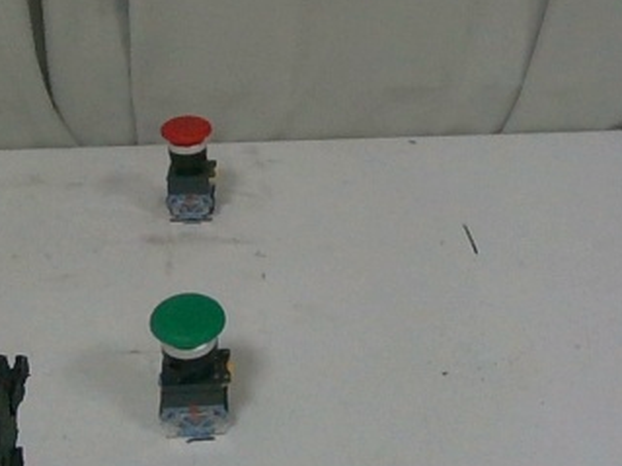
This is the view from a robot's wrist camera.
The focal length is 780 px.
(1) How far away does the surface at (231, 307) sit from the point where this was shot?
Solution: about 51.8 centimeters
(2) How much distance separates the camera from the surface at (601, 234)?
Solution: about 59.9 centimeters
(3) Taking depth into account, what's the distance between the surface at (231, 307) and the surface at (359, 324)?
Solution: about 8.5 centimeters
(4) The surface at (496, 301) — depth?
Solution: about 53.3 centimeters
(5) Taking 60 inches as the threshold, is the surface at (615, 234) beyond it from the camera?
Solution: nope
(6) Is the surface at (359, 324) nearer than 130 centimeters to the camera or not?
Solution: yep
